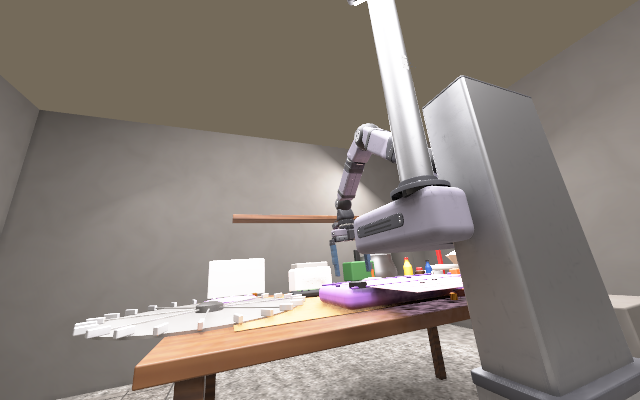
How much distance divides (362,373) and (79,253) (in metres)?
2.959

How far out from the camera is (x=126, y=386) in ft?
7.090

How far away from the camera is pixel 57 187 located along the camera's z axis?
7.950 ft

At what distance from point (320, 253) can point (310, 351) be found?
2654 mm

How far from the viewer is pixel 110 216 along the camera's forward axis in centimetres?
251.1

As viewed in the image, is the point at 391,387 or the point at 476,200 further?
the point at 391,387

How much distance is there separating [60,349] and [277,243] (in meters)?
2.160

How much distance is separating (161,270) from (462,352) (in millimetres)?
3242

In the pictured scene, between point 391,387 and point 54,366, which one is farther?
point 54,366

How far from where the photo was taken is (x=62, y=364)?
2.080 metres

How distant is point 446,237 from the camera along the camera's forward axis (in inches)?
12.22

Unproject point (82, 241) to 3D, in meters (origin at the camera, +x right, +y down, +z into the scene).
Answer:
(-2.405, 0.420, 2.370)

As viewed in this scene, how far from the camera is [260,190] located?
318.4 centimetres

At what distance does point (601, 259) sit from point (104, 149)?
506.6 centimetres

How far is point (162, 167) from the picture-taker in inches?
111.50

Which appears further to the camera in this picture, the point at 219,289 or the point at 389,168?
the point at 389,168

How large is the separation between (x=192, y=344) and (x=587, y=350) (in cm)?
74.9

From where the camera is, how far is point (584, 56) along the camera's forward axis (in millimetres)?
2175

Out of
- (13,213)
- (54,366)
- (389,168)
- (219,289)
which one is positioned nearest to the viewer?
(219,289)

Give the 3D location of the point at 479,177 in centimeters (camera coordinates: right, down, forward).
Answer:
(23.1, -3.3, 34.0)

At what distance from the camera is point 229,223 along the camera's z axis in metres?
2.920

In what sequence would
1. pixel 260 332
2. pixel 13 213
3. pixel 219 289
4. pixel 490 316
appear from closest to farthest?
1. pixel 490 316
2. pixel 260 332
3. pixel 219 289
4. pixel 13 213

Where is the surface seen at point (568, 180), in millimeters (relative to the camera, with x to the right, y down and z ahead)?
(2388, -187, 2249)
